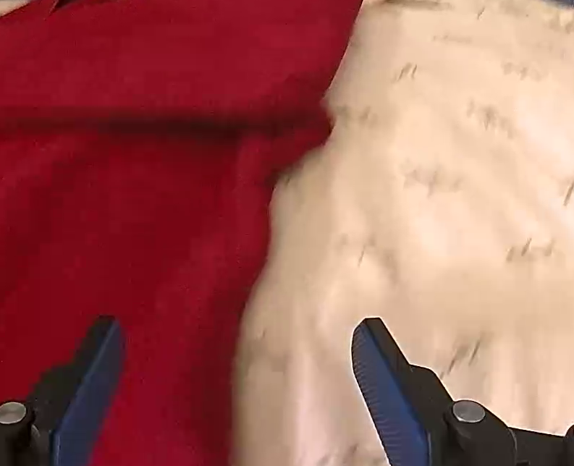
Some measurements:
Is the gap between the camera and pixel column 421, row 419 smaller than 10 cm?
yes
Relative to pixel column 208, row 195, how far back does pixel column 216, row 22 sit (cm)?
about 4.7 cm
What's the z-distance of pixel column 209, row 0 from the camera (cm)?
about 25.1 cm
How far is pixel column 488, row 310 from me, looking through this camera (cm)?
about 14.9 cm
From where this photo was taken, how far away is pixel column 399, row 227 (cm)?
about 17.6 cm
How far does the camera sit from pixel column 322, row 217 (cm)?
about 18.2 cm
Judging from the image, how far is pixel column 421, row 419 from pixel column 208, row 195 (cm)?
about 13.8 cm
